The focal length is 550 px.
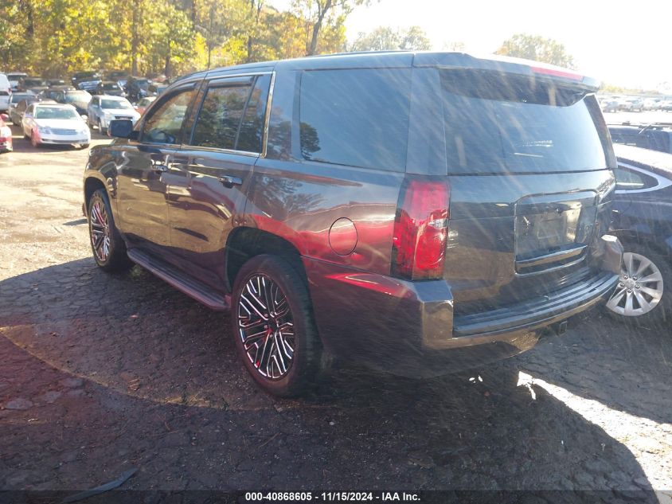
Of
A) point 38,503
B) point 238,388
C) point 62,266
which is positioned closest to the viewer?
point 38,503

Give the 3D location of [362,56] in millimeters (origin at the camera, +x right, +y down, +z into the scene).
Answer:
(149, -1090, 3076)

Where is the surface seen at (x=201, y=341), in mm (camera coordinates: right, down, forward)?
(-1050, 694, 4286)

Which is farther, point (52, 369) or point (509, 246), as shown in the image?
point (52, 369)

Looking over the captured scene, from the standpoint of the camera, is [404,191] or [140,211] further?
[140,211]

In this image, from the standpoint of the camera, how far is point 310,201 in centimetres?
303

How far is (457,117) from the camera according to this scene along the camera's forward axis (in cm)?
274

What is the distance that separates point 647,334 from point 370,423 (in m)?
2.98

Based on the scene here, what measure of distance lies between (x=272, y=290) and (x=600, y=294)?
80.4 inches

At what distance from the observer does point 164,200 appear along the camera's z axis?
441 centimetres

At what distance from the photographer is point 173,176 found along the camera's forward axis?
4263 mm

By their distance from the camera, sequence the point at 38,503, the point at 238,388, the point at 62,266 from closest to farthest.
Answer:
the point at 38,503
the point at 238,388
the point at 62,266

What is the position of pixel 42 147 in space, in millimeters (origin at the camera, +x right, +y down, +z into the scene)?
(-10184, -3620, 19117)

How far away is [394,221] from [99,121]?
24645 mm

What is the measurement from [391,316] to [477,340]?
0.45 m

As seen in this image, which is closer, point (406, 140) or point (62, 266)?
point (406, 140)

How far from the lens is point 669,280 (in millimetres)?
4744

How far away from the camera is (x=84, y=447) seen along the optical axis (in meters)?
2.90

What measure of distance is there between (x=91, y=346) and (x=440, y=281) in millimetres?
2760

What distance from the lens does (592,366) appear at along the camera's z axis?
4.15m

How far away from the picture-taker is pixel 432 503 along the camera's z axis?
2576 mm

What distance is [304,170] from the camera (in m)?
3.12

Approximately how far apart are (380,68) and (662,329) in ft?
12.1
